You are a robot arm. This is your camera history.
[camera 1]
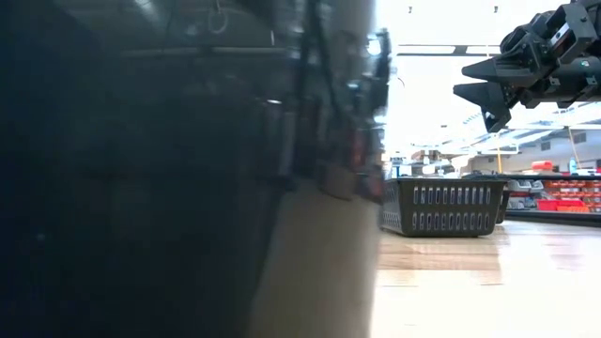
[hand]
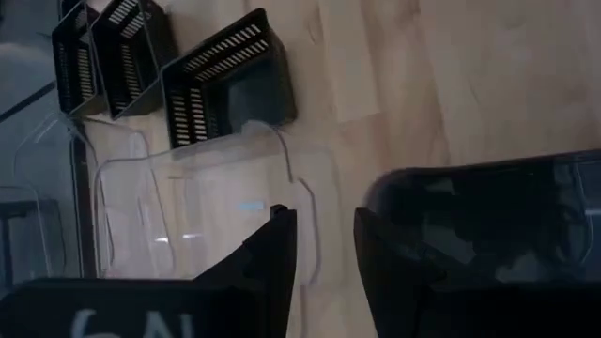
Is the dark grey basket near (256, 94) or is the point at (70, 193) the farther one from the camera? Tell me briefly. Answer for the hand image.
the point at (70, 193)

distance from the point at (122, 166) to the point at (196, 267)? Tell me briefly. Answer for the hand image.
I'd say 0.210 metres.

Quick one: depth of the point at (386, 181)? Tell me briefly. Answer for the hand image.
Roughly 0.173 metres.

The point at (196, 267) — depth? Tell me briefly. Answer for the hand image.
0.393 metres from the camera.

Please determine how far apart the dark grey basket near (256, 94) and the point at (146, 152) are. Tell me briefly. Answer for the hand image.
About 0.208 metres apart.

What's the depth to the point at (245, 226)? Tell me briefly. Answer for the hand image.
About 0.356 metres from the camera.

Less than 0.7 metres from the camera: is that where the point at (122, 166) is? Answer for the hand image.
yes

